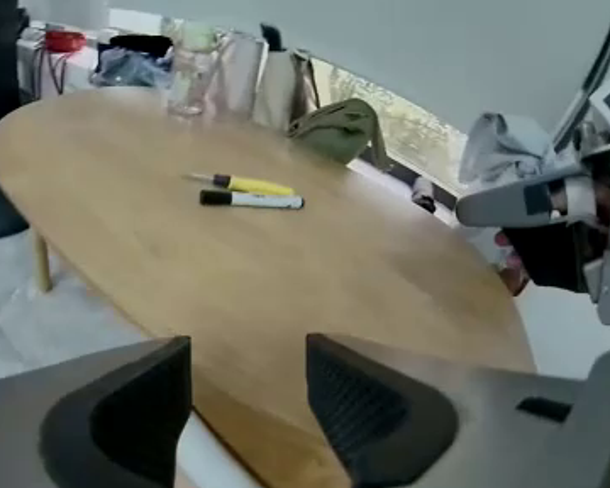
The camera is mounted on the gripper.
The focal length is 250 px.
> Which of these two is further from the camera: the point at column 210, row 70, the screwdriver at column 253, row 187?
The point at column 210, row 70.
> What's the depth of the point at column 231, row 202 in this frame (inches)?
11.7 in.
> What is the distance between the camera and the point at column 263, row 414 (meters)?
0.169 m.
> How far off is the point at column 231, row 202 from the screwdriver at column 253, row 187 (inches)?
1.8 in.
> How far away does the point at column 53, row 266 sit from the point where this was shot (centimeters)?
50.1 cm.
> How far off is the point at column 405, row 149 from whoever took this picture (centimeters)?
99.0 cm.
